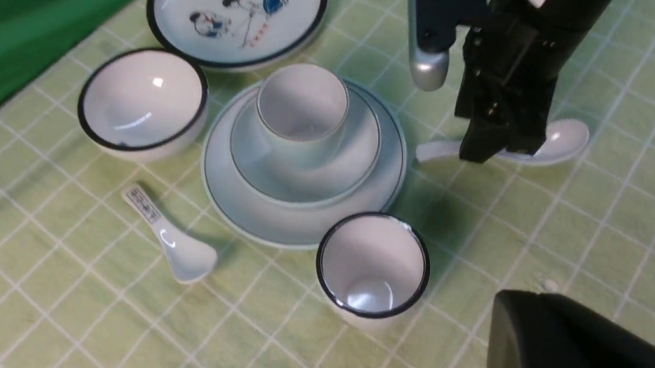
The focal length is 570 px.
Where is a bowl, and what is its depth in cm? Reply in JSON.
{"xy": [144, 92], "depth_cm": 53.4}
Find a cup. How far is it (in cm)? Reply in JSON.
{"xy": [372, 262], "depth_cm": 44.1}
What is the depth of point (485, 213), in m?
0.490
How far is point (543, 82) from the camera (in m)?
0.388
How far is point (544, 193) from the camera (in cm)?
49.7
